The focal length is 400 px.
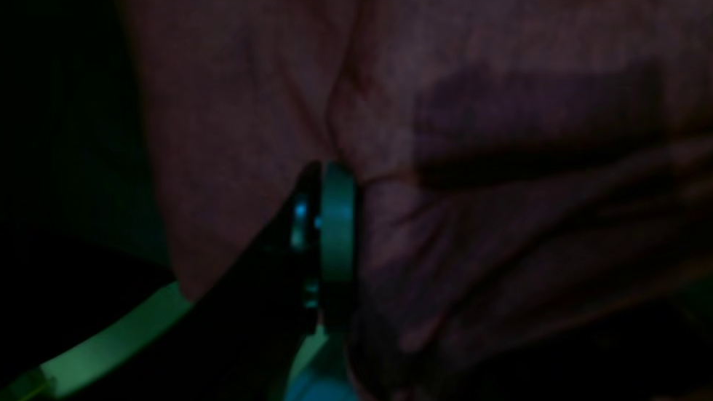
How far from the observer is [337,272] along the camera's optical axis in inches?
3.40

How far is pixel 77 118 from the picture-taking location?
0.250 metres

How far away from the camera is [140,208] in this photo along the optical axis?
25.3 cm

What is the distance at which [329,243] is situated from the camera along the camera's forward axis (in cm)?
8.6

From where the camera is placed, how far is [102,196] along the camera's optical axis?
26.9 centimetres

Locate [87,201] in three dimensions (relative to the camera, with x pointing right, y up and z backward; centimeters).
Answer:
(-19.0, -0.1, -28.0)

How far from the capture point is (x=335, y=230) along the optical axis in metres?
0.086

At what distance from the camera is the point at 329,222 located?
3.40 inches

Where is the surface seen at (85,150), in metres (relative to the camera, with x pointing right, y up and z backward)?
(-0.176, 0.032, -0.258)

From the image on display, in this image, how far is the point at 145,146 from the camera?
0.230 metres

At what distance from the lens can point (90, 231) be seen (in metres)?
0.294
